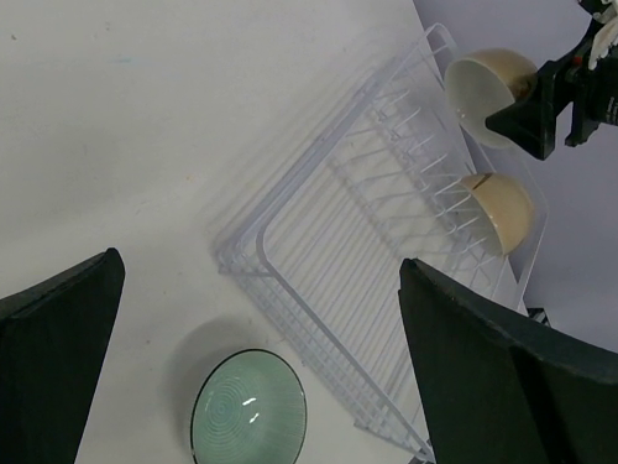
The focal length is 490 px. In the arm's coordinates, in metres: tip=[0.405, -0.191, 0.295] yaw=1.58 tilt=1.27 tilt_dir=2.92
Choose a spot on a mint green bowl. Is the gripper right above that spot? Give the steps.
Mint green bowl: at (251, 412)
Spot straight below the gripper: (49, 319)
Offset right in the picture ≈ 0.183 m
Offset up in the picture ≈ -0.073 m
Picture right, in the arm's axes = (cos(yaw), sin(yaw)) = (cos(1.58), sin(1.58)) = (-0.009, 1.000)
Picture up, in the arm's axes = (-sin(yaw), cos(yaw)) = (-1.000, -0.009)
Move = offset right × picture right + offset up × picture up = 0.183 × (-0.009, 1.000) + (-0.073) × (-1.000, -0.009) = (0.071, 0.184) m
Goal = tip + move = (0.405, -0.191) + (0.071, 0.184) = (0.476, -0.007) m
Distance to move = √(0.071² + 0.184²) = 0.197 m
Lined up (within 0.02 m)? 0.197 ≥ 0.02, so no
